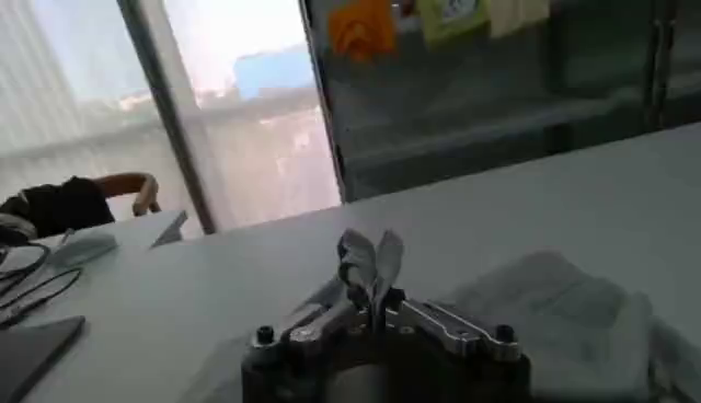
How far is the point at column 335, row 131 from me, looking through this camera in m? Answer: 1.01 metres
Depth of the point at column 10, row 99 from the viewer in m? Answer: 1.58 metres
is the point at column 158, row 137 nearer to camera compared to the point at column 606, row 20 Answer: no
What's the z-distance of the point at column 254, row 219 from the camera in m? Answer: 1.81 metres
